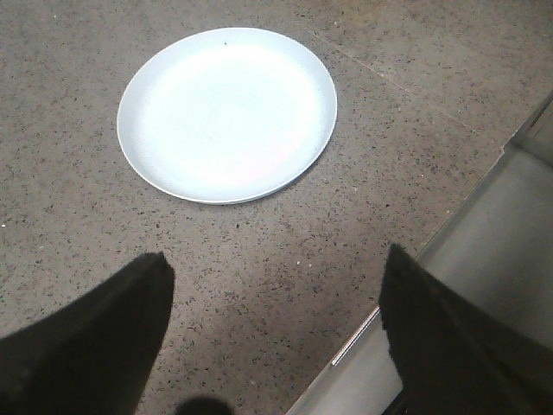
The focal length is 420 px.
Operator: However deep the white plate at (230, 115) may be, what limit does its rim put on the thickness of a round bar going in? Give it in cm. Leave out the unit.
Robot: 17
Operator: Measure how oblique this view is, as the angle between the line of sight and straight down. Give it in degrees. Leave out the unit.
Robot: 27
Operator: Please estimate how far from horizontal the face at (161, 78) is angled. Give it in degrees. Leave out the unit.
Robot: 32
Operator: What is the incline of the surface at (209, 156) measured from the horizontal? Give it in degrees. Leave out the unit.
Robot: 1
